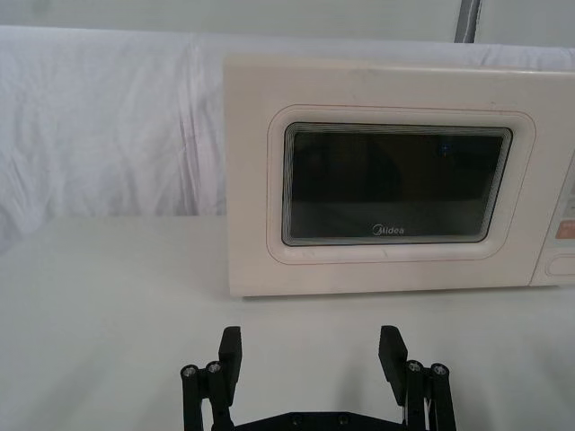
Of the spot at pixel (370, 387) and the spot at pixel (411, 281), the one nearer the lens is the spot at pixel (370, 387).
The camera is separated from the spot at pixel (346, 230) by 37.2 centimetres.
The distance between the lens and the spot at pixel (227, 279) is 44.5 centimetres.
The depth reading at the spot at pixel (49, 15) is 68.8 centimetres.
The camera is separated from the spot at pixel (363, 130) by 32.9 centimetres.
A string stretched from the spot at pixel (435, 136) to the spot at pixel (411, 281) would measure 16.1 centimetres.
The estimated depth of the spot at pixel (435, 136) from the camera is 34.0 centimetres.
